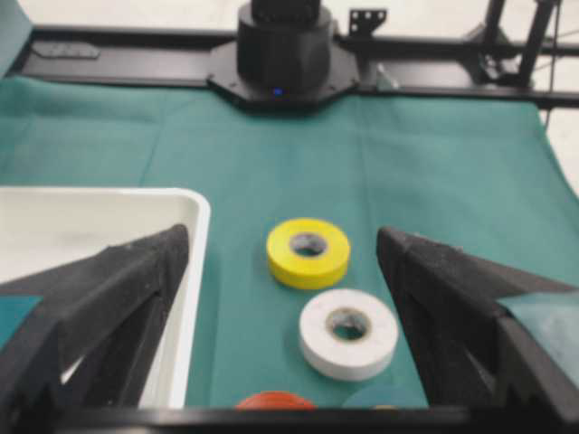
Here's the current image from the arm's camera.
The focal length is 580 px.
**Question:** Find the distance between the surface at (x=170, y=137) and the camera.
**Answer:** about 68.3 cm

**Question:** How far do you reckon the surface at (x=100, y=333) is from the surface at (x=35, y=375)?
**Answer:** about 1.5 cm

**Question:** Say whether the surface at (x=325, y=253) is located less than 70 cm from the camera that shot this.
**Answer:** yes

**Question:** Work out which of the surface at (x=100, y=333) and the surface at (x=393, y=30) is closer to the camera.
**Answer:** the surface at (x=100, y=333)

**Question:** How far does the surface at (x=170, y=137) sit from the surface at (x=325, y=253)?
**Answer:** about 27.2 cm

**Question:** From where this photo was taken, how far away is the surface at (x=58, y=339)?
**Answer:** about 9.0 cm

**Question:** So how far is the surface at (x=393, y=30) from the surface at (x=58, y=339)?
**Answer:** about 267.2 cm

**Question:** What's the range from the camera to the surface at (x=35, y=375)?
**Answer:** about 8.8 cm

